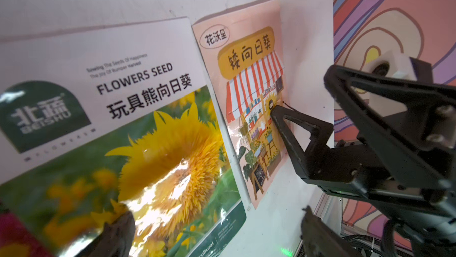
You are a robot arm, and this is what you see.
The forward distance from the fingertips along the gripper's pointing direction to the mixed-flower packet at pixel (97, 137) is 1.1 cm.
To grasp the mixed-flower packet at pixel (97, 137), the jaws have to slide left.
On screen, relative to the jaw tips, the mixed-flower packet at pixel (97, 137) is higher.
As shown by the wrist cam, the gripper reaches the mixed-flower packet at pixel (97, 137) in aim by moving up.
